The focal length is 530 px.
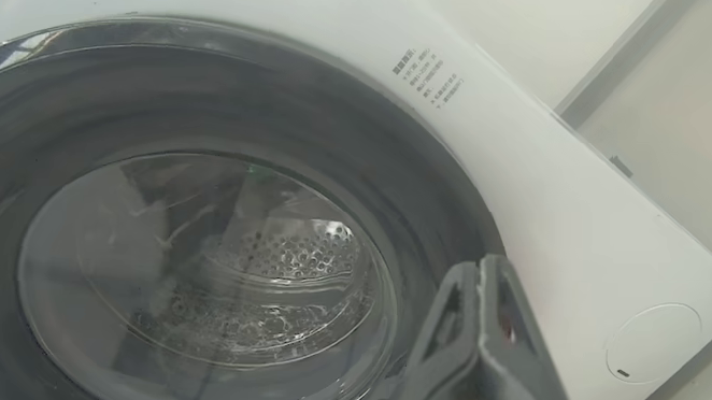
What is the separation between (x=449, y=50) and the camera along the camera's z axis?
0.397 m

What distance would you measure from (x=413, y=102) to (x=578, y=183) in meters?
0.163

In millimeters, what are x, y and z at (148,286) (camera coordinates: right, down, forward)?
(-175, 76, 505)

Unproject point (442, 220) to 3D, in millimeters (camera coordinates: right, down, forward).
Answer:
(65, 16, 402)

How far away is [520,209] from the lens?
0.450 m

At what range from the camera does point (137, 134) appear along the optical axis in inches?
15.55

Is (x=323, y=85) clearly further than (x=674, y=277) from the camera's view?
No

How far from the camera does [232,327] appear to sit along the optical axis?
53.8cm

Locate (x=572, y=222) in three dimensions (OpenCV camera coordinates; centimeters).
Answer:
(19.5, 1.9, 45.7)

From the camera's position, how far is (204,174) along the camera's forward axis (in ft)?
1.505

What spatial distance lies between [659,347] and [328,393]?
0.360 m

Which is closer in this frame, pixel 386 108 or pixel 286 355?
pixel 386 108

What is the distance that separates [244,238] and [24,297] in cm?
17.0

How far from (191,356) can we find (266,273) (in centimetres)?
11.0

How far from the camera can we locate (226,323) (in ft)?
1.756

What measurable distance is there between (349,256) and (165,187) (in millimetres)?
157

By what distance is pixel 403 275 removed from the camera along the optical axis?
451 mm

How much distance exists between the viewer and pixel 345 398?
0.544 metres

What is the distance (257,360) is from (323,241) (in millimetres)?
149

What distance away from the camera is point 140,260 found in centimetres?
49.0
